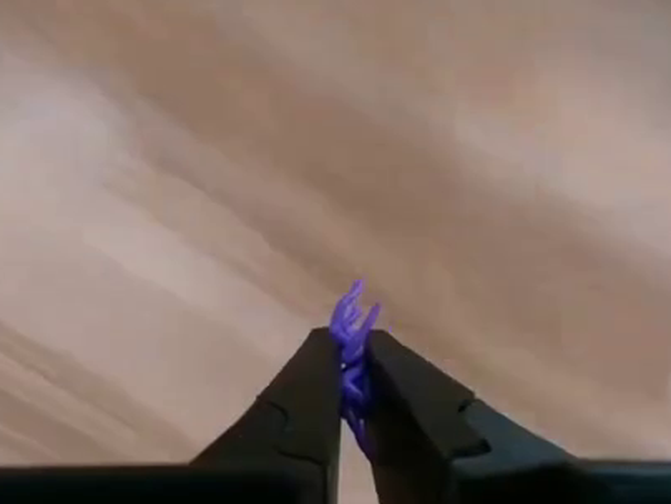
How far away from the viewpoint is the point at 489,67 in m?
0.150

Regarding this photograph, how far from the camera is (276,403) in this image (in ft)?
0.234

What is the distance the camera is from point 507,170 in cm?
15.1

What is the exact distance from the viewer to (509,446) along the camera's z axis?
0.062m

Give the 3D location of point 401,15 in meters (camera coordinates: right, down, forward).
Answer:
(0.018, -0.066, 0.151)

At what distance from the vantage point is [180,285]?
0.516ft

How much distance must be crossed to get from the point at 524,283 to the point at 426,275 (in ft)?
0.088

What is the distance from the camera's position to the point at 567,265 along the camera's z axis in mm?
150

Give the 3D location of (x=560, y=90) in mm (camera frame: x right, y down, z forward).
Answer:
(61, -44, 149)

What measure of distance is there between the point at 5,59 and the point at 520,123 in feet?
0.505

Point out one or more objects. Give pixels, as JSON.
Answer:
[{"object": "tiny purple spider trinket", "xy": [349, 330]}]

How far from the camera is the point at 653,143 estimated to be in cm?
14.8

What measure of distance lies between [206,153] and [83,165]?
3.8cm

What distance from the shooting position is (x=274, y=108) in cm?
15.4

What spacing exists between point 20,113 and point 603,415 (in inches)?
7.55
